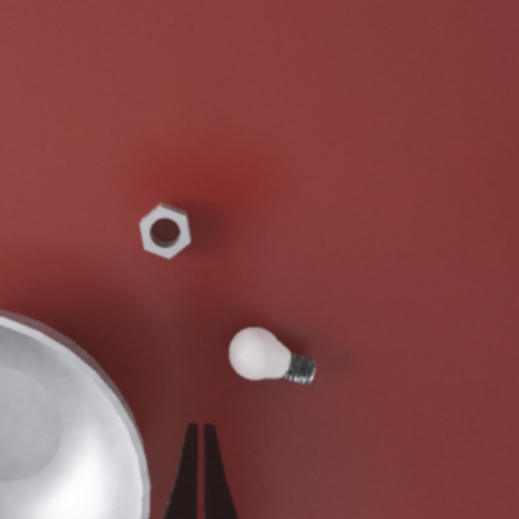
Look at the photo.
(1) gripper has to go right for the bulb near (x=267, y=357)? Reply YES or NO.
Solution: YES
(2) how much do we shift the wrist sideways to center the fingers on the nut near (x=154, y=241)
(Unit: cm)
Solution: left: 2.0
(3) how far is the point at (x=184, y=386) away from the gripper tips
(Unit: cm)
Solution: 15.3
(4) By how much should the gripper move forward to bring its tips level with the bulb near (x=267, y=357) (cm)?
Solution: 11.8
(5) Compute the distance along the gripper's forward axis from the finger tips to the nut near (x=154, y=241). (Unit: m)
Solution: 0.133
